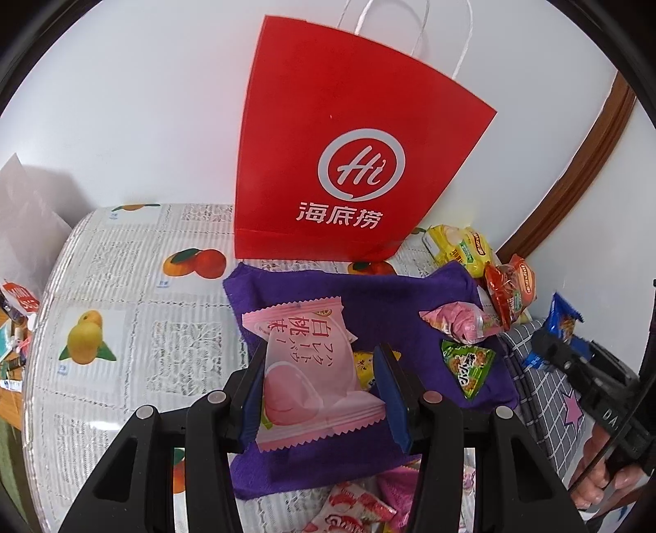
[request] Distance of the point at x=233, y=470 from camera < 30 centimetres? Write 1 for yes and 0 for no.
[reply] 1
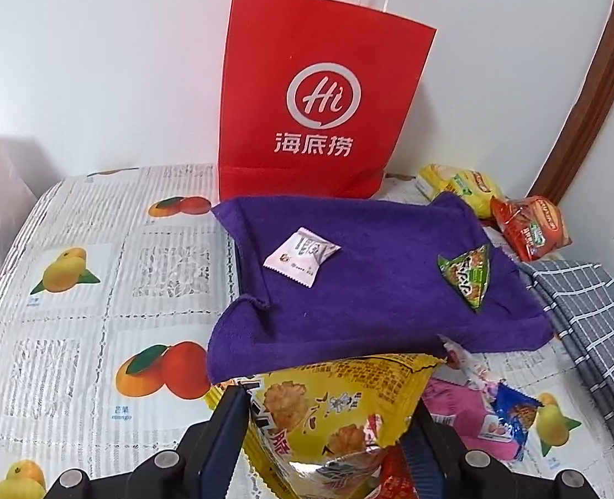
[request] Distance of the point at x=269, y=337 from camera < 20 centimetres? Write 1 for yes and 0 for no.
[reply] 0
